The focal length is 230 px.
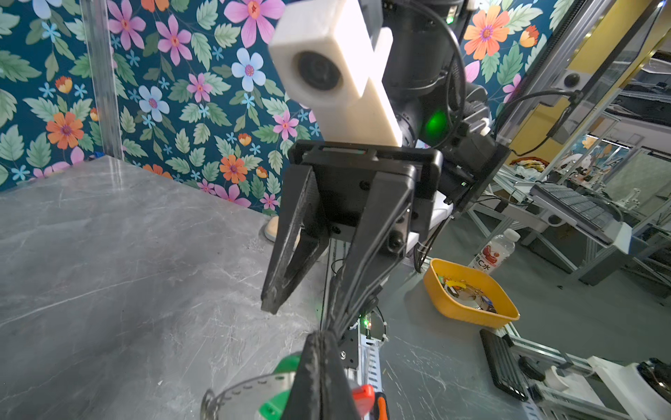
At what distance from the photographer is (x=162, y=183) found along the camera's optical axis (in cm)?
66.8

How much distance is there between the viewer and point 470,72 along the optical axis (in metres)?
0.539

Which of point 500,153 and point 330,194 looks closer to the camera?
point 330,194

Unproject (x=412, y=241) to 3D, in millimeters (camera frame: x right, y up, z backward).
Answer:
(67, -20, -174)

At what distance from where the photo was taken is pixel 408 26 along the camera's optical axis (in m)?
0.155

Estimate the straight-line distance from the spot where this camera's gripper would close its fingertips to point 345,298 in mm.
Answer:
26

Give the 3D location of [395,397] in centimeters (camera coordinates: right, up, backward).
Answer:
(13.7, -32.1, -43.5)

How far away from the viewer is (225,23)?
21.77 inches

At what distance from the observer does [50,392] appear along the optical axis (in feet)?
0.975

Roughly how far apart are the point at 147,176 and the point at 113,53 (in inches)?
11.93

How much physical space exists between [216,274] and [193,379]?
0.626ft

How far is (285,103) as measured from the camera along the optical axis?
62.9 centimetres

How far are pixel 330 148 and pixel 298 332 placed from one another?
405mm

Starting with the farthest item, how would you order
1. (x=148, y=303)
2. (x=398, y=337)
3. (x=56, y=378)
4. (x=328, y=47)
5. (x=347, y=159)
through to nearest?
(x=398, y=337), (x=148, y=303), (x=56, y=378), (x=347, y=159), (x=328, y=47)

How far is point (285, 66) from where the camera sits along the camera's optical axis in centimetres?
10.4

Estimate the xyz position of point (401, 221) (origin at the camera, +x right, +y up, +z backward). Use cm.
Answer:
(5.0, -0.5, -14.7)

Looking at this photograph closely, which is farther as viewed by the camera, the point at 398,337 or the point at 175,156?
the point at 175,156

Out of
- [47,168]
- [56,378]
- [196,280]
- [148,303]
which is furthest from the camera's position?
[47,168]

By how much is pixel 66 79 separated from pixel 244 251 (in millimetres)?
573

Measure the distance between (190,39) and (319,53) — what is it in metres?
0.672

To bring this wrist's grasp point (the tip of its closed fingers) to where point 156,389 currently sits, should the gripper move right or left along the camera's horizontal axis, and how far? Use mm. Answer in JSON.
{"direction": "left", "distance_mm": 236}

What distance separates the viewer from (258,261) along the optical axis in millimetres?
571

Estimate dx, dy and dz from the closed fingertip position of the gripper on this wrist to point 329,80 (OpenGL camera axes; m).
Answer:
(0.004, 0.106, -0.010)

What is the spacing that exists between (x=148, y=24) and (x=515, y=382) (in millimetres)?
1165

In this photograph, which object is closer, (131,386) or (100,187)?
(131,386)

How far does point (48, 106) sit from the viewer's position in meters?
0.542

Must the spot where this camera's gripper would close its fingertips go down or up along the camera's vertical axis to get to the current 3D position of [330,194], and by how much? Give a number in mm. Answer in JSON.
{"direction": "up", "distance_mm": 63}
